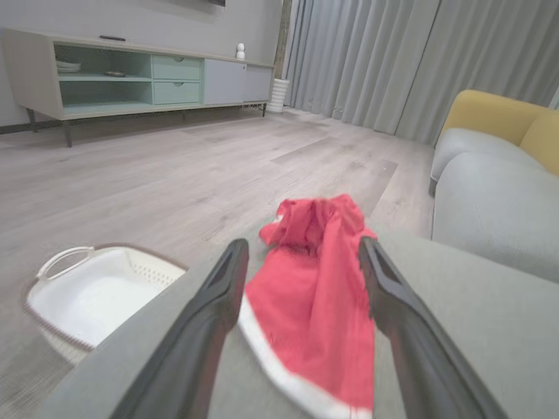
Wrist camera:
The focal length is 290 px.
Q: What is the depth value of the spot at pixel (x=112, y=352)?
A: 24 cm
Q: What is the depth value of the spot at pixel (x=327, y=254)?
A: 28 cm
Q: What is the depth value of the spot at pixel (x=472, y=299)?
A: 32 cm
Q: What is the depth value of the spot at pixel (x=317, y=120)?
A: 361 cm
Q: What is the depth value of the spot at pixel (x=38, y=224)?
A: 98 cm
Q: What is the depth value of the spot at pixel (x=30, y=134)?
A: 169 cm
